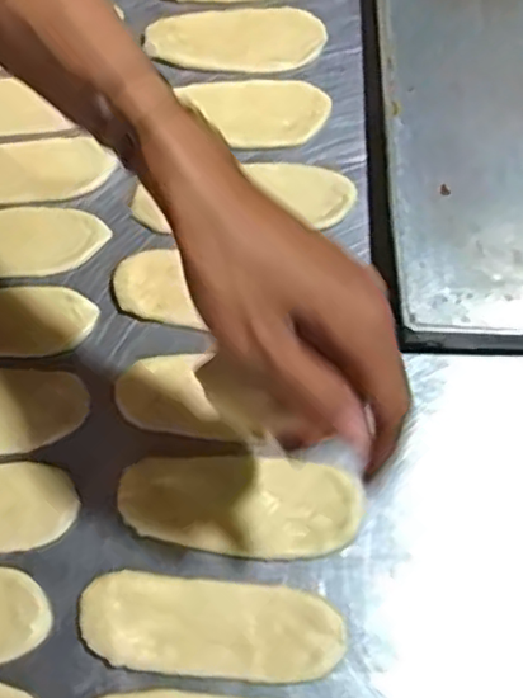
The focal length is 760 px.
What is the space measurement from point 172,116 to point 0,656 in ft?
1.115

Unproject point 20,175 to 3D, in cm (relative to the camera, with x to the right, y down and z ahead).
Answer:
(-19.3, -13.9, 59.6)

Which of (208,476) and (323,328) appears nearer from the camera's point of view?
(323,328)

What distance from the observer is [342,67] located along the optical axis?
0.642m

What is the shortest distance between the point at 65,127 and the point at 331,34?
24.3 centimetres

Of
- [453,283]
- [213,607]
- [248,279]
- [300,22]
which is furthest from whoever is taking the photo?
[300,22]

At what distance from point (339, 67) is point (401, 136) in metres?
0.086

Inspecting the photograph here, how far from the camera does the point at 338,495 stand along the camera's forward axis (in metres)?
0.505

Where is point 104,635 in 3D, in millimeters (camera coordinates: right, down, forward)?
(-96, 174, 466)

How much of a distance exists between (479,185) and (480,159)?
2.5 centimetres

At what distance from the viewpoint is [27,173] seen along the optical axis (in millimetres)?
597

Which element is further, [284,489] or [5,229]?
[5,229]

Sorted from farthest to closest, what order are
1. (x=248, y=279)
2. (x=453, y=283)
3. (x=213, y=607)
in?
(x=453, y=283), (x=213, y=607), (x=248, y=279)

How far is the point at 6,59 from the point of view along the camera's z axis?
13.73 inches

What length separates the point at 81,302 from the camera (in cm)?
56.0

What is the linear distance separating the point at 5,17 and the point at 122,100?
6.8 cm

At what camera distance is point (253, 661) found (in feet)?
1.538

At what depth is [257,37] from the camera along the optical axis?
0.654 m

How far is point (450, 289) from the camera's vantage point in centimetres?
56.2

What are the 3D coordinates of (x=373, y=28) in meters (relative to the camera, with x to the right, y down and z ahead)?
(0.096, -0.274, 0.651)

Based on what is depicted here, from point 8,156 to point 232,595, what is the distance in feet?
1.249

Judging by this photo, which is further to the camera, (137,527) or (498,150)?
(498,150)

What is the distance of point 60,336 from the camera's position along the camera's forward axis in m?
0.544
